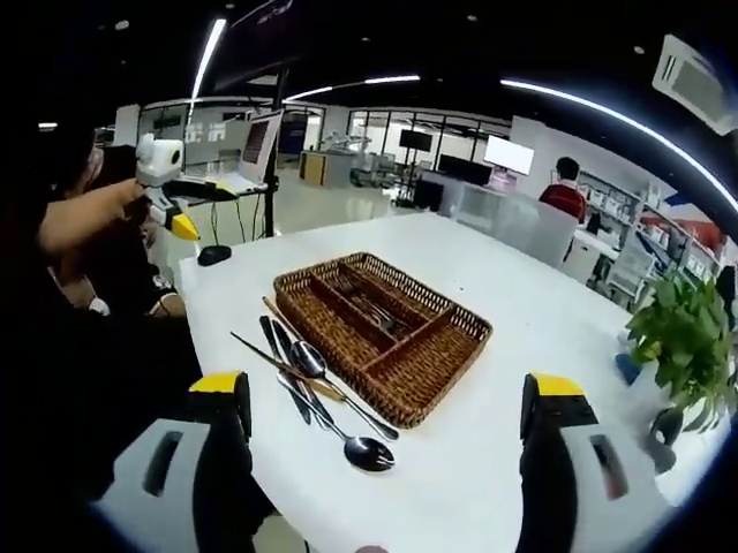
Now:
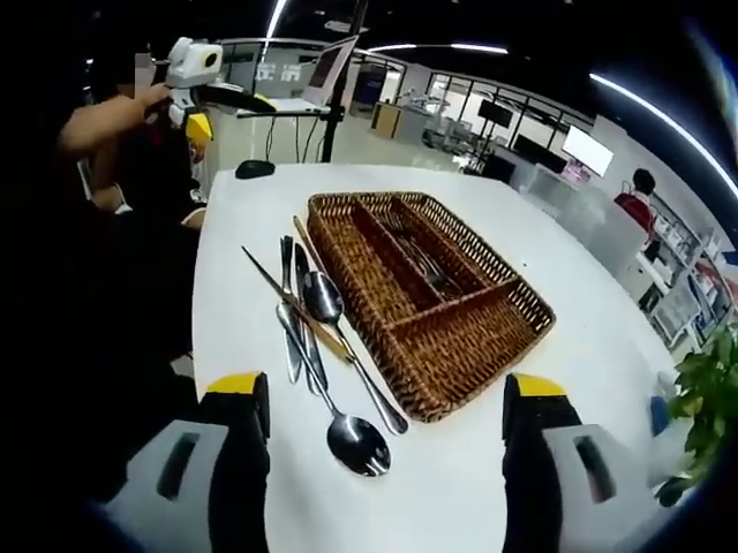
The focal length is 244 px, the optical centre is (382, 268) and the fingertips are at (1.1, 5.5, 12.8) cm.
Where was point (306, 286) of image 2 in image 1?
[295, 355]
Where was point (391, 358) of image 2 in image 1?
[371, 391]
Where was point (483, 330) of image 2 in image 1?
[435, 352]
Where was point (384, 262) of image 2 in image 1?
[345, 320]
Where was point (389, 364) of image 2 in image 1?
[370, 395]
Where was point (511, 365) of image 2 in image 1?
[461, 373]
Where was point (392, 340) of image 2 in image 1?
[368, 378]
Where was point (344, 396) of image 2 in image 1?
[347, 425]
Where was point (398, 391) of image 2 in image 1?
[383, 411]
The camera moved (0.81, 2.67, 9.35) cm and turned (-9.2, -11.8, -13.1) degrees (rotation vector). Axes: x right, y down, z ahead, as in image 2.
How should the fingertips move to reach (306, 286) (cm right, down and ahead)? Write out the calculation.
Same point in image 1: (295, 355)
Lens distortion: too large to triangulate
Estimated depth: about 26.7 cm
Right of the camera: about -8.7 cm
Down from the camera: about 2.0 cm
Offset = (right, down, depth) - fingertips = (-8.7, 2.0, 26.7) - (1.1, 5.5, 12.8) = (-9.8, -3.5, 13.9) cm
Would closing now pinch that exact spot? no
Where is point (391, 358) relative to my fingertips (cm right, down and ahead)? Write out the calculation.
Same point in image 1: (371, 391)
Lens distortion: too large to triangulate
Estimated depth: about 21.0 cm
Right of the camera: about 0.8 cm
Down from the camera: about 8.2 cm
Offset = (right, down, depth) - fingertips = (0.8, 8.2, 21.0) - (1.1, 5.5, 12.8) = (-0.3, 2.7, 8.2) cm
Would closing now pinch that exact spot? no
